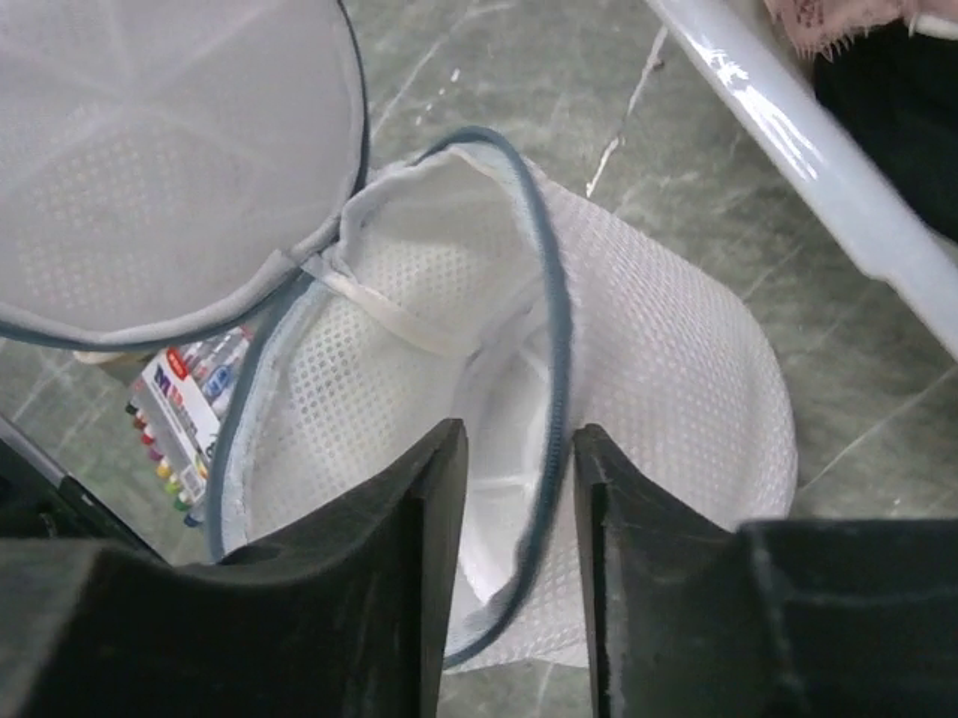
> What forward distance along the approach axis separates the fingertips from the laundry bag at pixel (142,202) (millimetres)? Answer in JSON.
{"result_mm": 84}
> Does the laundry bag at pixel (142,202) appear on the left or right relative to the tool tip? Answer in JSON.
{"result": "left"}
